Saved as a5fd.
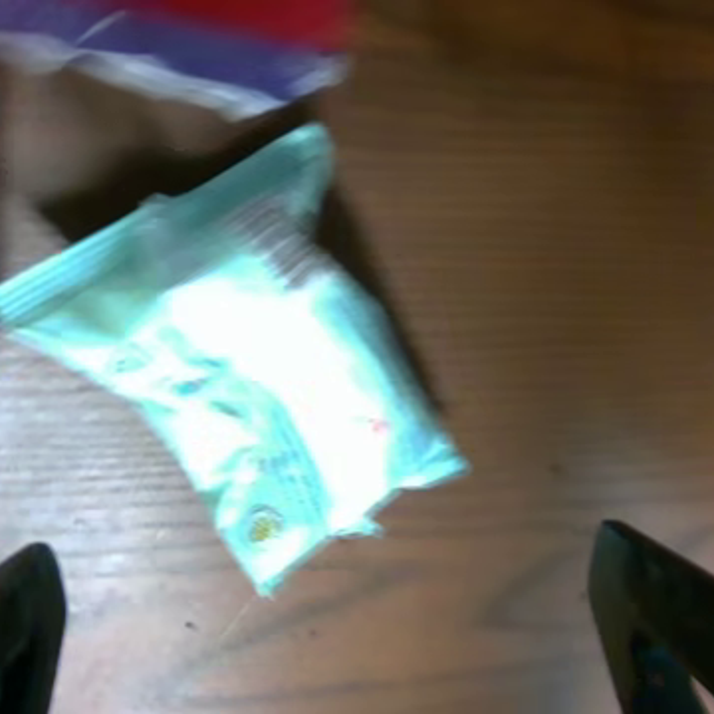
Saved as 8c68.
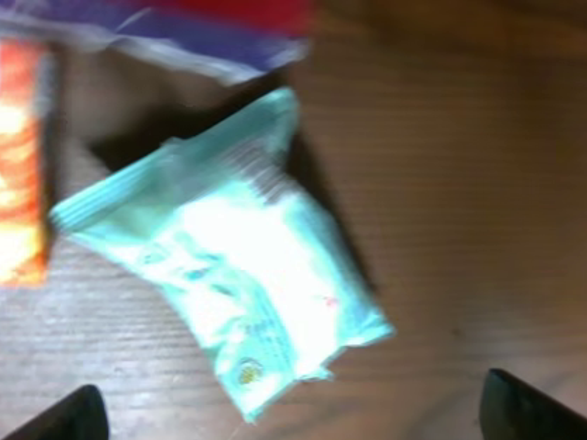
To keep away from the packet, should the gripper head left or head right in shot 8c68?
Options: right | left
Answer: right
